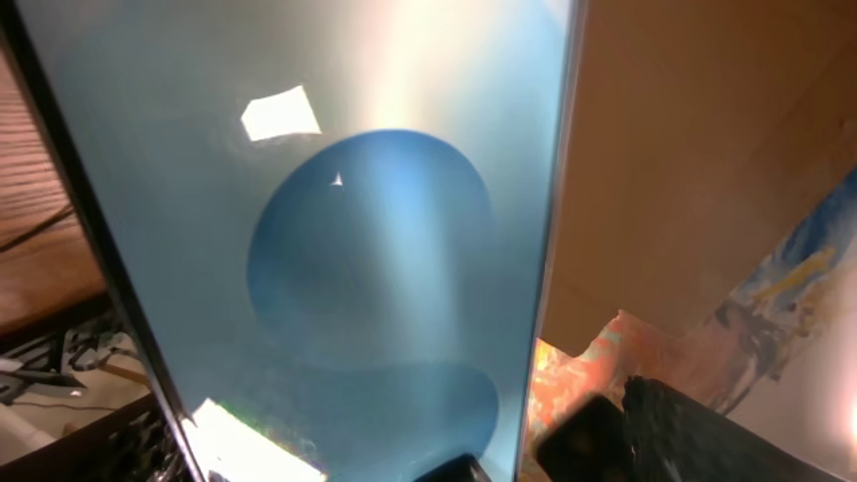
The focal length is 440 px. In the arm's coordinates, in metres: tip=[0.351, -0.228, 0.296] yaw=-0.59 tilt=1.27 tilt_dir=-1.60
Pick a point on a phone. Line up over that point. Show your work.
Phone: at (304, 145)
Going straight down, the gripper lands at: (425, 396)
Offset right in the picture ~ 0.027 m, after correcting for the viewing angle (in raw pixels, the point is left of the landing spot)
Offset up in the picture ~ 0.039 m
Picture right, in the arm's axes = (cos(yaw), sin(yaw)) = (cos(-0.59), sin(-0.59)) = (0.831, -0.556)
Picture up, in the arm's axes = (-sin(yaw), cos(yaw)) = (0.556, 0.831)
Move = offset right * picture right + offset up * picture up = 0.027 * (0.831, -0.556) + 0.039 * (0.556, 0.831) = (0.044, 0.017) m
New position = tip + move = (0.351, -0.228) + (0.044, 0.017) = (0.395, -0.211) m
Distance to move = sqrt(0.044**2 + 0.017**2) = 0.047 m
Lined up already (within 0.02 m)? 0.047 >= 0.02, so no
